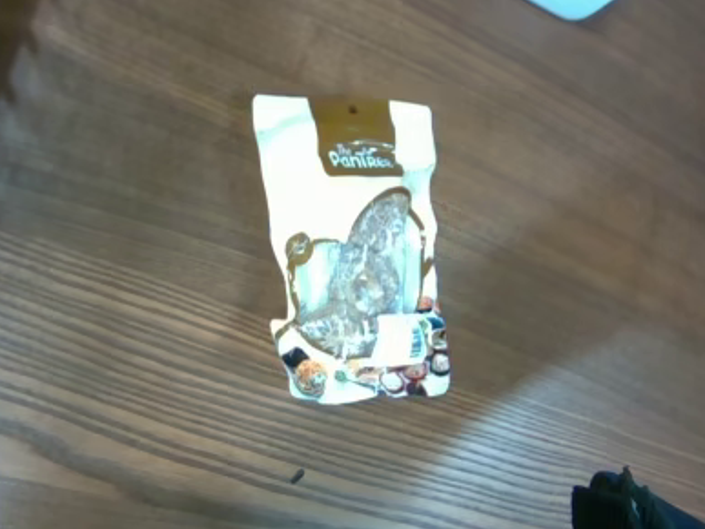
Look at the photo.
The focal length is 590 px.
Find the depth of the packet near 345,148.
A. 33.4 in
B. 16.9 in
B
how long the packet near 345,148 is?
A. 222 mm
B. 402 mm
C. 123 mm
A
